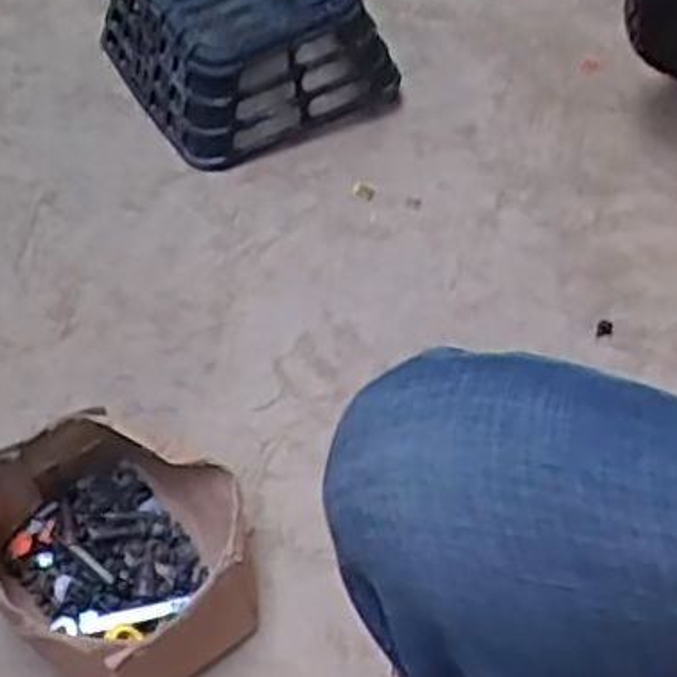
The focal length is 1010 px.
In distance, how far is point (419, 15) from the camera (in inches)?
50.09

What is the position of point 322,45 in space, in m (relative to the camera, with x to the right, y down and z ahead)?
(-0.020, -0.315, 1.102)

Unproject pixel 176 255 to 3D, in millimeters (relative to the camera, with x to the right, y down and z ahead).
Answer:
(-162, -83, 1001)

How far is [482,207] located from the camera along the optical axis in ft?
3.464

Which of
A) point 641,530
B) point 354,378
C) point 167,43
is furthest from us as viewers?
point 167,43

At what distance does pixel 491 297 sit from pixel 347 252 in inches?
5.99

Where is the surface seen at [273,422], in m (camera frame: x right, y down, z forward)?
(-0.057, 0.073, 0.877)

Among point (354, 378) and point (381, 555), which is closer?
point (381, 555)

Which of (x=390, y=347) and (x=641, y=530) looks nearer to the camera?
(x=641, y=530)

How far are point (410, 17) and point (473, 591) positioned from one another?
3.469 ft

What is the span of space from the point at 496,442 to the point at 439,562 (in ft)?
0.139

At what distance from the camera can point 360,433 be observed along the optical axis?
1.200 ft

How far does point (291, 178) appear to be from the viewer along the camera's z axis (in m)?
1.072

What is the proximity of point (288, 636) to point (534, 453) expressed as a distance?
18.71 inches

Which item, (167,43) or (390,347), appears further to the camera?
(167,43)

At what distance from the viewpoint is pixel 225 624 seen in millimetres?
707

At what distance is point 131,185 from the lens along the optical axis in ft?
3.484

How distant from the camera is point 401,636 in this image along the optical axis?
353 millimetres

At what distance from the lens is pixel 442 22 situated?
127.0cm

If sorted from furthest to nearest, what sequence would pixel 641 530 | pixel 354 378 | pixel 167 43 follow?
pixel 167 43 → pixel 354 378 → pixel 641 530

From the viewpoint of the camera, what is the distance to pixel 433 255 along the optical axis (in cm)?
100.3

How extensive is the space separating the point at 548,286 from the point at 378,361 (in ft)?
0.599

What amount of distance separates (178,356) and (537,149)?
475mm
